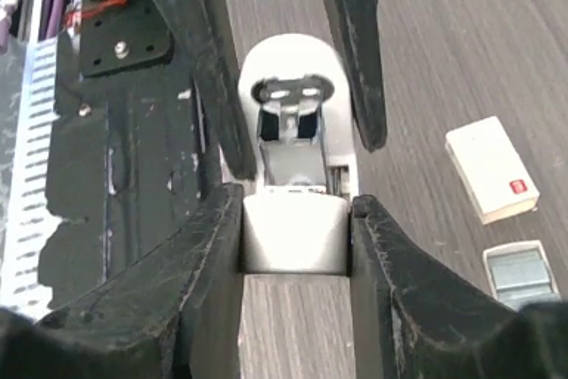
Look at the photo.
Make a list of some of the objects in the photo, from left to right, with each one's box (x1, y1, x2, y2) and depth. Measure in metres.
1. small white box: [446, 117, 540, 224], 0.343 m
2. small white box: [482, 240, 559, 310], 0.317 m

